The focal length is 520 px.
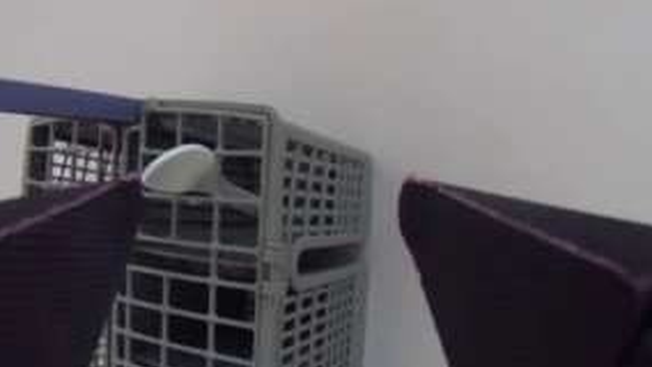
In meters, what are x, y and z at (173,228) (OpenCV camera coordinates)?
(-0.058, 0.019, 0.194)

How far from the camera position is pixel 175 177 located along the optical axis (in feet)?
0.579

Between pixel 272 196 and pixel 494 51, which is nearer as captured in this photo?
pixel 272 196

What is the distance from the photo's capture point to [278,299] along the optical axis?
0.183 meters

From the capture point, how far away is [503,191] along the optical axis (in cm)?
26.3

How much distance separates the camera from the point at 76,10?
401mm

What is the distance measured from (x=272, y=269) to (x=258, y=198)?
0.026m

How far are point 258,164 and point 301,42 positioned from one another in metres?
0.151

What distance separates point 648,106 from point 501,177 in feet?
0.289

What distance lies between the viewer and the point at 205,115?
19.2 centimetres

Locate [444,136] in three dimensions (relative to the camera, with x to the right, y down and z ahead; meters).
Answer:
(0.064, -0.024, 0.276)

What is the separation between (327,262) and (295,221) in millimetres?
45

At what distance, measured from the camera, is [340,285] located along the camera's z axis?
249 mm

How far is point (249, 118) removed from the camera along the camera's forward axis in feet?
0.603

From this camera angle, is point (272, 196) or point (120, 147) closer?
point (272, 196)

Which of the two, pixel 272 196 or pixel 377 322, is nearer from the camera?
pixel 272 196

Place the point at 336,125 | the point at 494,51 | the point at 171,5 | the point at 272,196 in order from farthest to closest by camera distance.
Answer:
the point at 171,5
the point at 336,125
the point at 494,51
the point at 272,196

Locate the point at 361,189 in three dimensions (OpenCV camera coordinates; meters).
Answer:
(0.018, 0.003, 0.272)

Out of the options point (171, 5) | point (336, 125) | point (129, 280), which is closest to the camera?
point (129, 280)

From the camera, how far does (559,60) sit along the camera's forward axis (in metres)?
0.253

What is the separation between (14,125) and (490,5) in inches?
16.44

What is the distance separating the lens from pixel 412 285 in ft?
0.914

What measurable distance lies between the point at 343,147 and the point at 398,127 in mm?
54
